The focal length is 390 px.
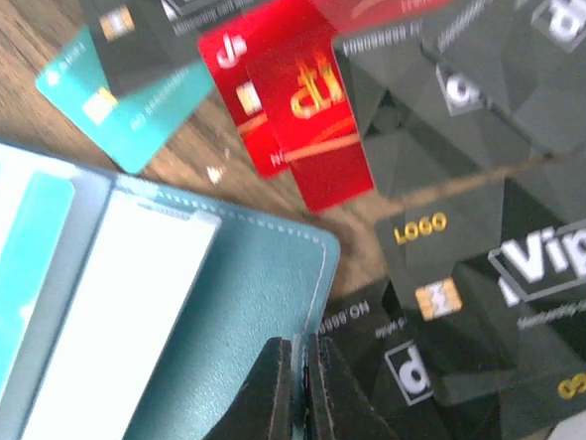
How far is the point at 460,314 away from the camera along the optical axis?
0.11 meters

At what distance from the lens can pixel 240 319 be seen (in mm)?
110

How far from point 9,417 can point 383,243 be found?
0.12 meters

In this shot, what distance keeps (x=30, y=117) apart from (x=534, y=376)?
17.9cm

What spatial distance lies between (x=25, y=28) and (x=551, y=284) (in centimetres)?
19.4

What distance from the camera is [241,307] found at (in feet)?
0.36

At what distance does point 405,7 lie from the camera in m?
0.12

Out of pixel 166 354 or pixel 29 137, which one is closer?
pixel 166 354

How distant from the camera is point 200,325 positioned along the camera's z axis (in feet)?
0.36

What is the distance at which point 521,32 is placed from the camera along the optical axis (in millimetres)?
115

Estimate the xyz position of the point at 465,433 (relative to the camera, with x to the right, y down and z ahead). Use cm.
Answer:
(4.7, 5.8, 10.3)

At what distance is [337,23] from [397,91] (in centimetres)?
3.0

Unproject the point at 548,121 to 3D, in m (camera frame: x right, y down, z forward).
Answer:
(0.074, -0.028, 0.111)

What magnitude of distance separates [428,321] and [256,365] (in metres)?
0.06

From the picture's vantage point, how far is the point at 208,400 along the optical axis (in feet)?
0.36

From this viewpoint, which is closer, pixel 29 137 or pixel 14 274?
pixel 14 274

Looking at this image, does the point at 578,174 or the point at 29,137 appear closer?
the point at 578,174

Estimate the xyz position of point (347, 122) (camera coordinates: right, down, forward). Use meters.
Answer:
(0.017, -0.030, 0.118)

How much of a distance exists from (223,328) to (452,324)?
65 millimetres

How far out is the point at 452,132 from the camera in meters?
0.11

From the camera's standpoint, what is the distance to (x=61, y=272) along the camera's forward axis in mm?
110
